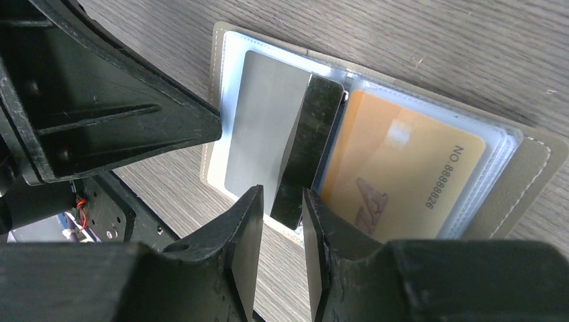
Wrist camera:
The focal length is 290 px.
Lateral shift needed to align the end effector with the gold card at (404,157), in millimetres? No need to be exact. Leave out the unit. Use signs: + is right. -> 50
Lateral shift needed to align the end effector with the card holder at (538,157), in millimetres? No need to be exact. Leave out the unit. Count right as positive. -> 94
